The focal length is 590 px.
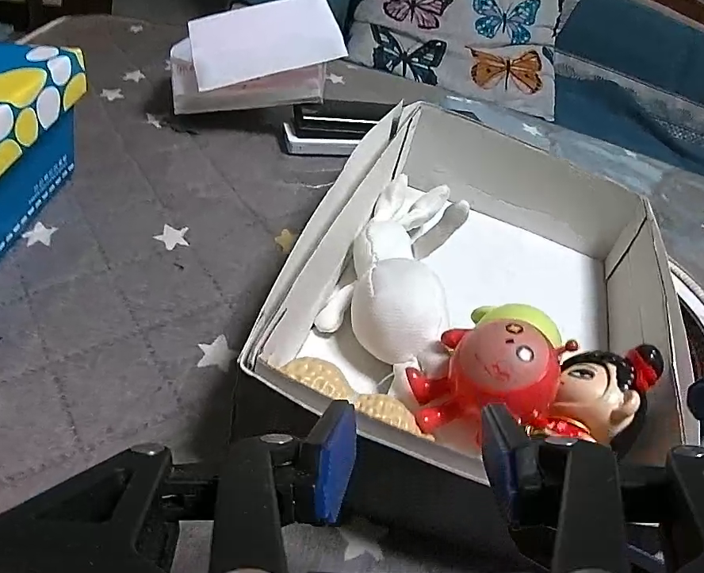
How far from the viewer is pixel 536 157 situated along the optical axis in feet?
1.373

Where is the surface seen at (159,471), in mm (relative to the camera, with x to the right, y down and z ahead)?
(-31, 29, 88)

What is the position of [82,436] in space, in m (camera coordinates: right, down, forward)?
(-0.129, 0.070, 0.253)

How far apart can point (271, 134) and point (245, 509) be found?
44.2 cm

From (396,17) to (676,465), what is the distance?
1.655 m

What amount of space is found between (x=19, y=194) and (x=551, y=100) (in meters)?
1.535

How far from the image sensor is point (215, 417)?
10.95 inches

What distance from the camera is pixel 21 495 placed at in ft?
0.728

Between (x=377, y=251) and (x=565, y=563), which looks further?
(x=377, y=251)

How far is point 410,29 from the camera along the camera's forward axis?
153.2 cm

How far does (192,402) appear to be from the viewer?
0.281m

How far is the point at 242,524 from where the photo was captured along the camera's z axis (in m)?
0.076

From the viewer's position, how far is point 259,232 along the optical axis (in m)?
0.389

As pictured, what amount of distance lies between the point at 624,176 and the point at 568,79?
1.407 m

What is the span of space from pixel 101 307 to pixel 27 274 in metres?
0.057

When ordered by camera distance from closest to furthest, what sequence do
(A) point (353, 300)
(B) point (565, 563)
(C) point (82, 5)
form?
(B) point (565, 563)
(A) point (353, 300)
(C) point (82, 5)

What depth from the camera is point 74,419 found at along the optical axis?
0.845ft

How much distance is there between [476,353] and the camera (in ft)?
0.793

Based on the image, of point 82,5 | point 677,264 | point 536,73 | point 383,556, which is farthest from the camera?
point 82,5

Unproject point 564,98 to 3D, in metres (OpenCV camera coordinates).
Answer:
(0.667, -0.599, 1.720)

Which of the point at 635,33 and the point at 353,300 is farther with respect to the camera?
the point at 635,33

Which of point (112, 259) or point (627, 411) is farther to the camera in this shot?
point (112, 259)

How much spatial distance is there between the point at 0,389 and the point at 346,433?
0.219 metres
